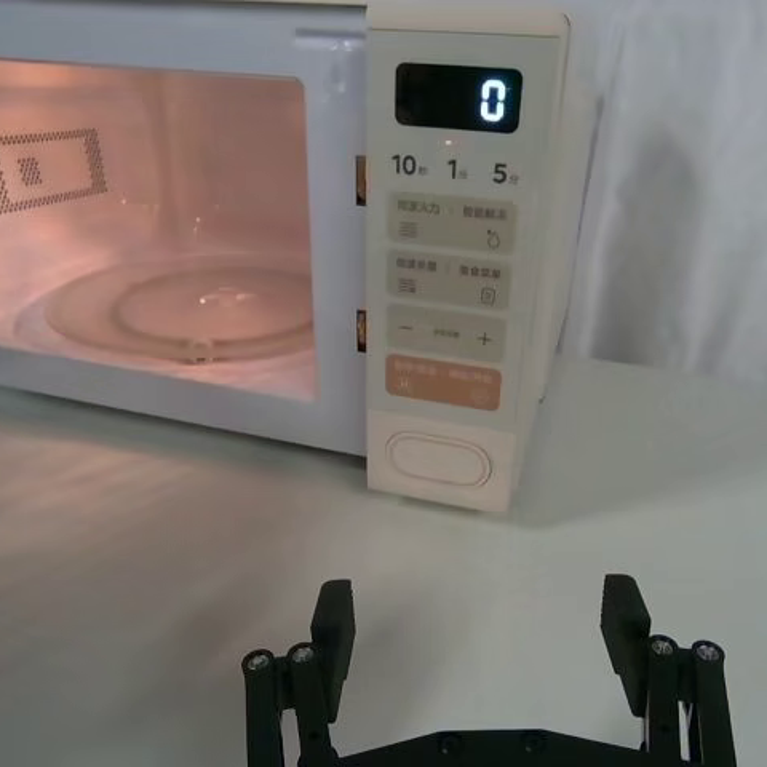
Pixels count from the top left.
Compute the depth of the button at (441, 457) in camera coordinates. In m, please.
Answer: 0.334m
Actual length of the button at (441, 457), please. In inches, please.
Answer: 2.3in
